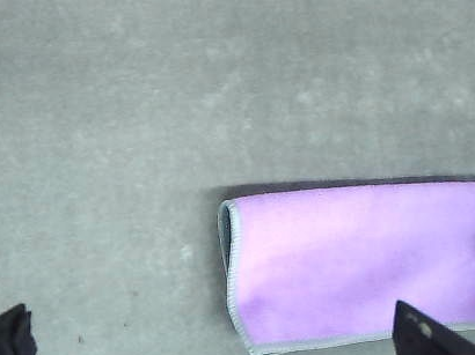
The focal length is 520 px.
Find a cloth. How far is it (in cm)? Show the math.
Location: (365, 264)
Opposite edges: (365, 186), (382, 338)
Size in the image = √((382 - 365)² + (338 - 186)²) = 153 px
Actual size ≈ 11.6 cm
Depth = focal length · actual size / size in the image = 520 · 11.6 / 153 = 39.4 cm
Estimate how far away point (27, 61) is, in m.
0.33
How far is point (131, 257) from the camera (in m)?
0.34
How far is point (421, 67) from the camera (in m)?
0.43
